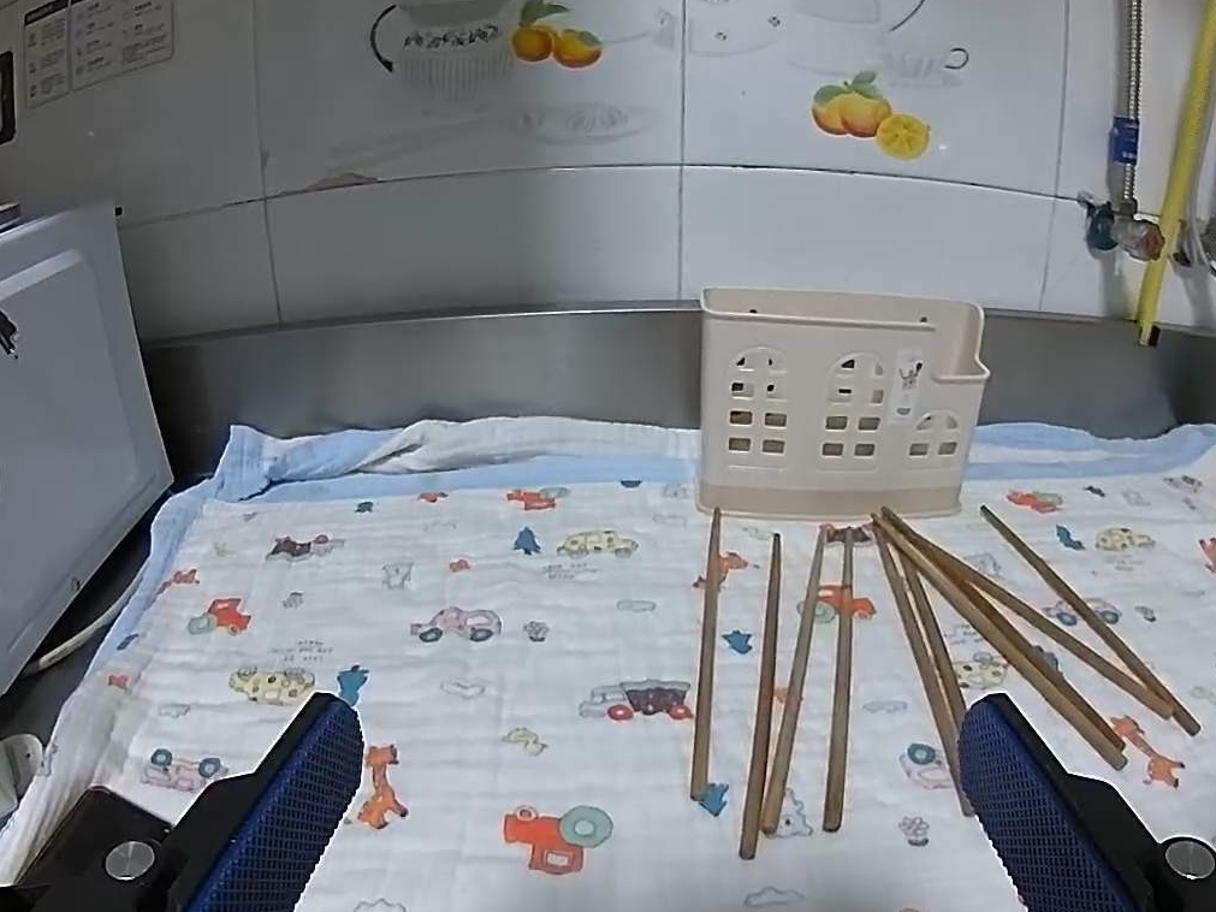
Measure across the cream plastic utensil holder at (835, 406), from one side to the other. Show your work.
Real size: about 15.4 cm
Opposite edges: (841, 516), (847, 294)
Size in the image = sqrt((847 - 841)^2 + (516 - 294)^2) = 222 px
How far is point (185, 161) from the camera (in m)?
0.469
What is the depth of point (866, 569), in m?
0.450
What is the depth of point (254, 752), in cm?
30.7
